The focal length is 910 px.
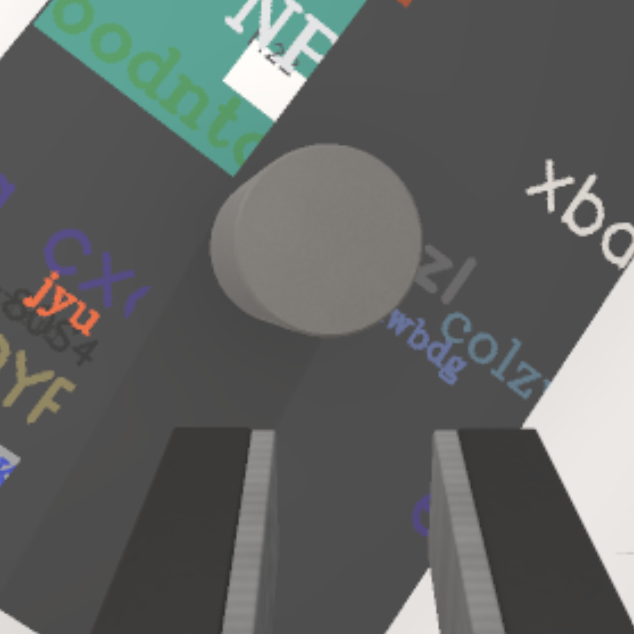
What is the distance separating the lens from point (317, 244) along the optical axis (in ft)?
0.57

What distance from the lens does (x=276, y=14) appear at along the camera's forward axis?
0.22m

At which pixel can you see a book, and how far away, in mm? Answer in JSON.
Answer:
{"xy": [128, 146], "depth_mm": 215}

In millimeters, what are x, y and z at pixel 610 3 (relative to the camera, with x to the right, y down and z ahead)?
(79, -84, 239)

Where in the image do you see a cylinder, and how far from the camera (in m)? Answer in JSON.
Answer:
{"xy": [319, 242], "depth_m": 0.175}

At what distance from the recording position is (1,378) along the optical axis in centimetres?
21.2

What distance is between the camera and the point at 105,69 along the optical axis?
214 mm

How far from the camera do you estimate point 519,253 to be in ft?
0.78

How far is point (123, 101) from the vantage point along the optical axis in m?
0.21

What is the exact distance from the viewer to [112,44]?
0.21 m

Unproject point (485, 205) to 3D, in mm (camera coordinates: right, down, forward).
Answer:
(43, -29, 235)

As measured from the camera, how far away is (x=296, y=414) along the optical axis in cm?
22.7
